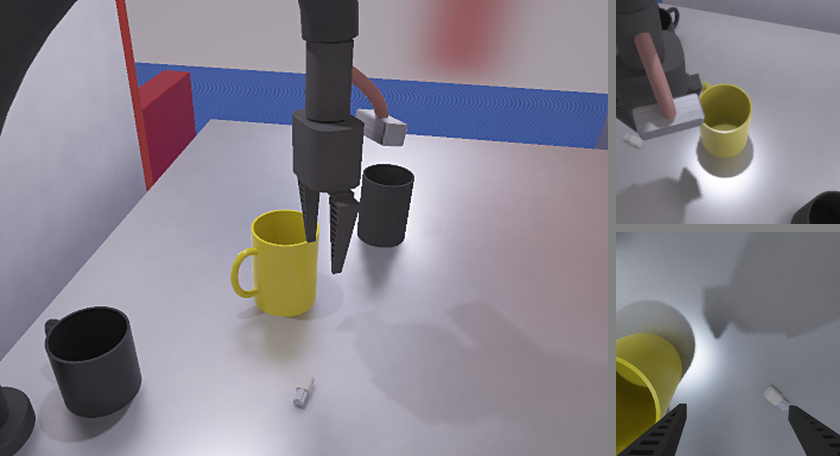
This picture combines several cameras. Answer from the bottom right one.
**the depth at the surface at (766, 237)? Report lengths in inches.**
9.5 inches

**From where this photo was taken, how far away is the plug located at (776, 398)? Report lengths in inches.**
10.3 inches

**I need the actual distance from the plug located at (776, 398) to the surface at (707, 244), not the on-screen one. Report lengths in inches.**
8.0 inches

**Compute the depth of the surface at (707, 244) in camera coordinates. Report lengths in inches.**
9.4 inches

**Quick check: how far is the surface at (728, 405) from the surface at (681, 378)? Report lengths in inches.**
2.8 inches

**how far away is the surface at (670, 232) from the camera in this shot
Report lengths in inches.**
9.2 inches

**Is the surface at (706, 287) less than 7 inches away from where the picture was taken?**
nope

